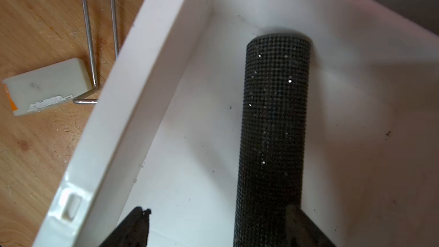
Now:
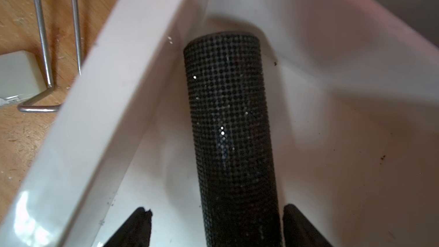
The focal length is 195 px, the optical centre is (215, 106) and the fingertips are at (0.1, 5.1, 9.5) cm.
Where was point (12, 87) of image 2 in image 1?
[68, 87]
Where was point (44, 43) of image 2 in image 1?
[91, 51]
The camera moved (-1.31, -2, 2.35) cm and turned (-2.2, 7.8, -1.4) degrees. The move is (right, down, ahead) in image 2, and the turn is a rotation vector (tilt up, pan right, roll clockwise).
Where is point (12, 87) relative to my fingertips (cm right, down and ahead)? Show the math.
In image 1: (68, 87)
Lens distortion: small
Corrected for the turn = (68, 87) rotated by (2.2, -7.8, 1.4) degrees = (21, 72)
Disparity in y = 72 - 87 = -15 px
Pixels from centre = 72 - 106 = -34 px
Depth = (focal length × move down - pixels from centre × move ahead) / disparity = (195 × (-2) - (-34) × 2.35) / (-15) = (-390 - (-79.9)) / (-15) = -310.1 / (-15) = 20.7 cm
Right of the camera ≈ -21.6 cm
Down from the camera ≈ -1.8 cm
Offset = (right, down, depth) - fingertips = (-21.6, -1.8, 20.7) - (0.1, 5.1, 9.5) = (-21.7, -6.9, 11.2) cm
Between the fingers? no
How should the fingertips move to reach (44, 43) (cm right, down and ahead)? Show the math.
In image 1: (91, 51)
Lens distortion: small
Corrected for the turn = (91, 51) rotated by (2.2, -7.8, 1.4) degrees = (50, 33)
Disparity in y = 33 - 43 = -10 px
Pixels from centre = 33 - 106 = -73 px
Depth = (focal length × move down - pixels from centre × move ahead) / disparity = (195 × (-2) - (-73) × 2.35) / (-10) = (-390 - (-171.55)) / (-10) = -218.45 / (-10) = 21.8 cm
Right of the camera ≈ -19.2 cm
Down from the camera ≈ -6.5 cm
Offset = (right, down, depth) - fingertips = (-19.2, -6.5, 21.8) - (0.1, 5.1, 9.5) = (-19.3, -11.6, 12.3) cm
Between the fingers? no
